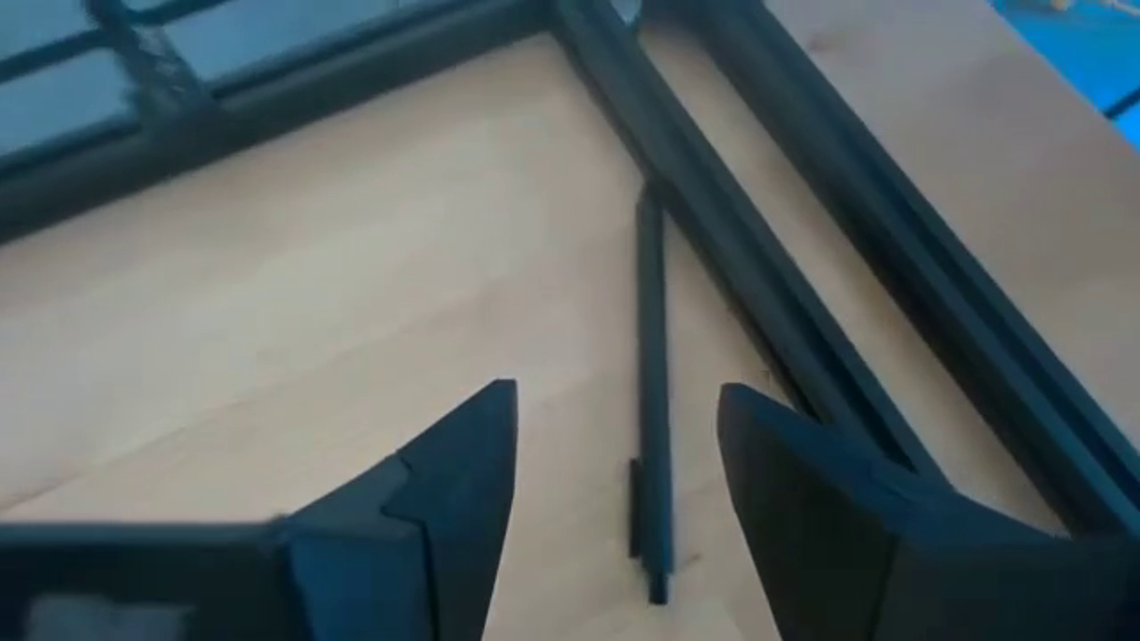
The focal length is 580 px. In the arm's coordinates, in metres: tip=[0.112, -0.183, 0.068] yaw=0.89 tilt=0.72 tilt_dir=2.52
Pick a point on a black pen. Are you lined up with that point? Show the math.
Black pen: pixel (651, 410)
Where the gripper would land, going straight down: (612, 472)
Gap right in the picture: about 0.013 m
Gap up in the picture: about 0.019 m
Picture right, in the arm's axes = (cos(yaw), sin(yaw)) = (cos(0.89), sin(0.89)) = (0.629, 0.777)
Picture up, in the arm's axes = (-sin(yaw), cos(yaw)) = (-0.777, 0.629)
Move = gap right * picture right + gap up * picture up = 0.013 * (0.629, 0.777) + 0.019 * (-0.777, 0.629) = (-0.007, 0.022) m
Goal = tip + move = (0.112, -0.183) + (-0.007, 0.022) = (0.105, -0.161) m
Distance to move = sqrt((-0.007)^2 + 0.022^2) = 0.023 m
Lined up (within 0.02 m)? 0.023 >= 0.02, so no
